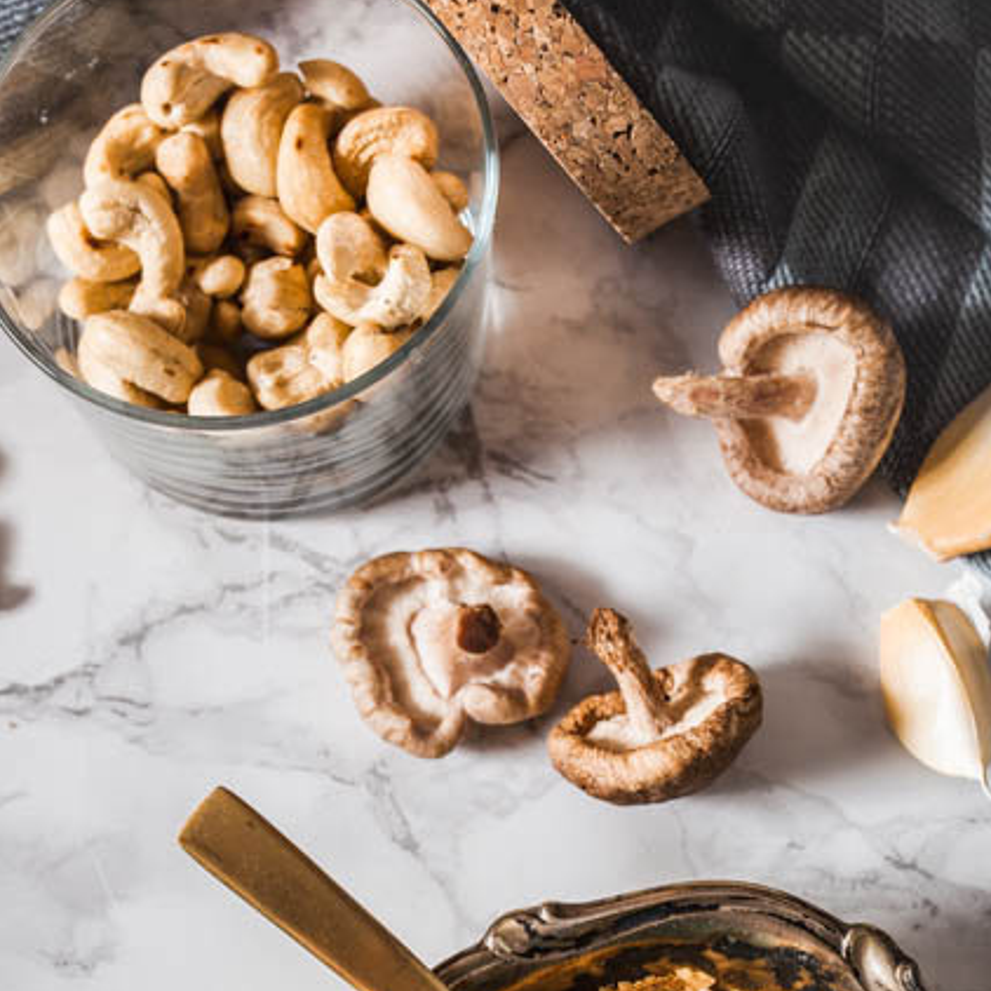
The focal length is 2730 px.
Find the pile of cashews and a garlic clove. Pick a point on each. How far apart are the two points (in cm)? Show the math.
Pile of cashews: pixel (254, 236), depth: about 44.1 cm
Garlic clove: pixel (940, 686), depth: about 43.0 cm
Gap across the image: about 13.1 cm
Depth gap = 44.1 - 43.0 = 1.1 cm
Total distance = sqrt(gap across the image^2 + depth gap^2) = sqrt(13.1^2 + 1.1^2) = 13.1 cm
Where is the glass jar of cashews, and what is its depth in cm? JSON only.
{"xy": [243, 219], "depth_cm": 44.1}
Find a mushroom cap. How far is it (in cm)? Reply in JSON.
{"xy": [447, 646], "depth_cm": 43.8}
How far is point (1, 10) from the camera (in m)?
0.45
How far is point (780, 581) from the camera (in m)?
0.45
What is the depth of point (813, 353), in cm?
43.5
